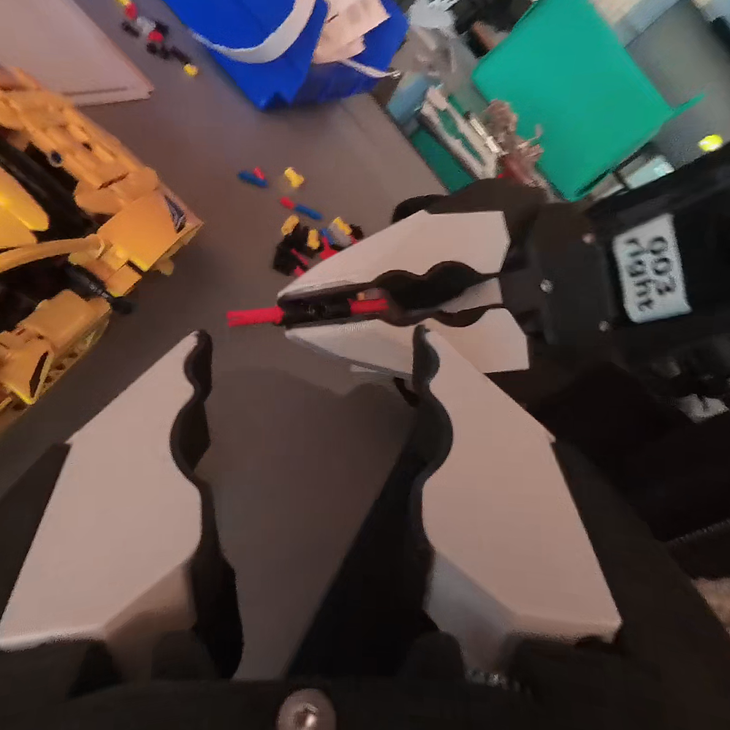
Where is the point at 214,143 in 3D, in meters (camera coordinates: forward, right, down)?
(0.361, -0.115, -0.163)

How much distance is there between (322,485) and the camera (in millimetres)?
267

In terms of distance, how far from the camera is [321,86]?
45.1 cm

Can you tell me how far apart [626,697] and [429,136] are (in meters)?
0.79

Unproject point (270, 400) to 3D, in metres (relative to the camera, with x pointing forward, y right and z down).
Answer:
(0.271, -0.055, 0.021)

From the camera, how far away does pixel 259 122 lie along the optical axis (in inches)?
16.63

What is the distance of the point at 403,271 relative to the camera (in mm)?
171

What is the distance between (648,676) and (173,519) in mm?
65

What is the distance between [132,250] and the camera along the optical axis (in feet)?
0.64

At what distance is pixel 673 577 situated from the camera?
7.2 cm

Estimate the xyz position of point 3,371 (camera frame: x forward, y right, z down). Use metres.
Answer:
(0.142, -0.113, 0.002)

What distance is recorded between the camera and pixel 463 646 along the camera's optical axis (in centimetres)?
6.9

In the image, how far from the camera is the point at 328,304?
0.16m

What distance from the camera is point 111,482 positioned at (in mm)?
78
